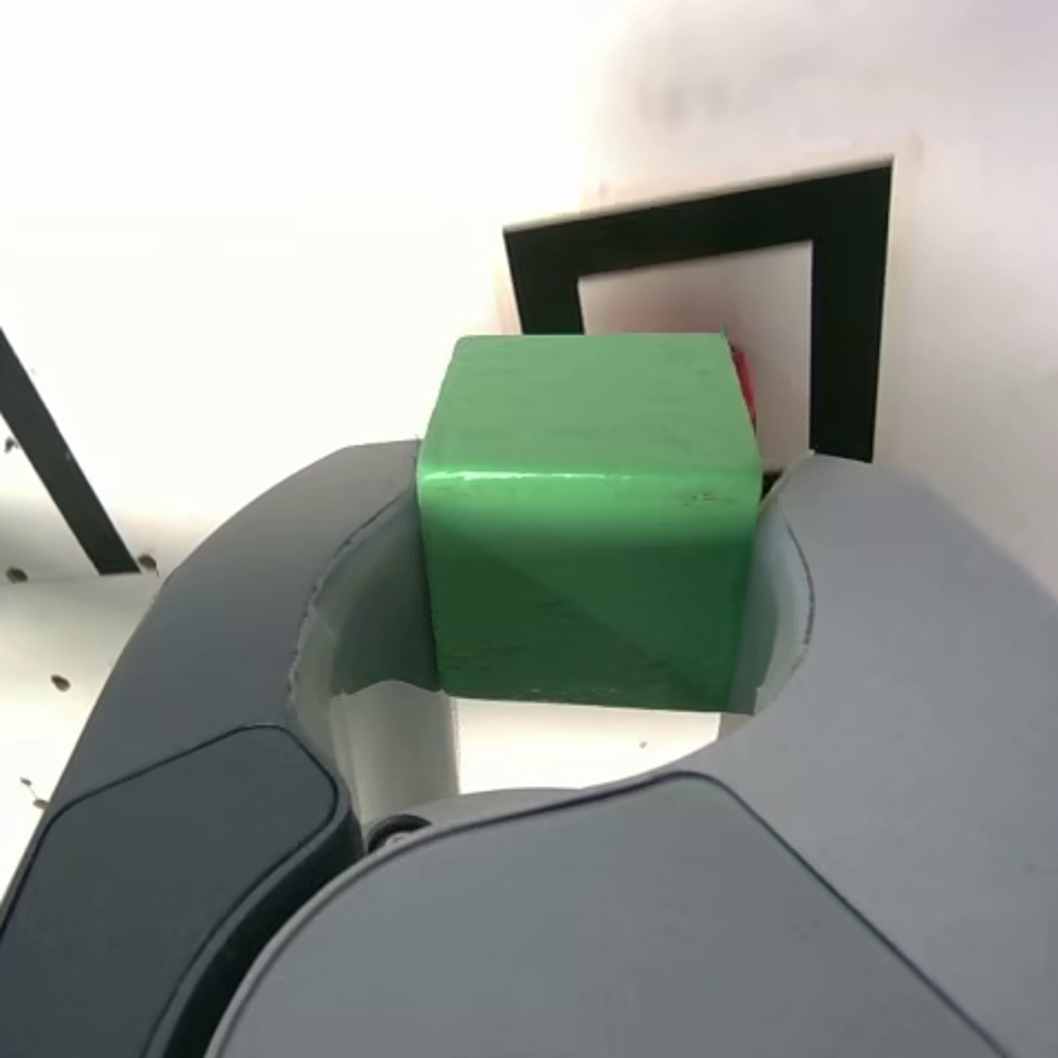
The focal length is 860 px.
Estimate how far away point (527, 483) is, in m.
0.10
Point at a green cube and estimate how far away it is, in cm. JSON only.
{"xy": [594, 468], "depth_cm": 9.8}
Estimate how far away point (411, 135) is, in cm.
22.4
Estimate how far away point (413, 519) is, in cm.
10.3
